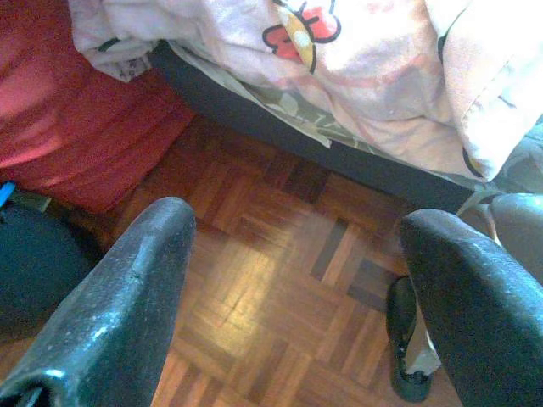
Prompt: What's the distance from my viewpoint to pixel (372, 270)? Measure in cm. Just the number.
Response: 63.2

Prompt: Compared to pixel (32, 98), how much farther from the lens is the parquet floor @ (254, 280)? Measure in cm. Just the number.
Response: 19.3

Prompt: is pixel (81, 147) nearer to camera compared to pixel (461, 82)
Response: No

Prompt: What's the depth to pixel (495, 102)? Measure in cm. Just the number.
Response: 21.1

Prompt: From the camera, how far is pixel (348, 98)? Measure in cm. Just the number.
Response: 30.7

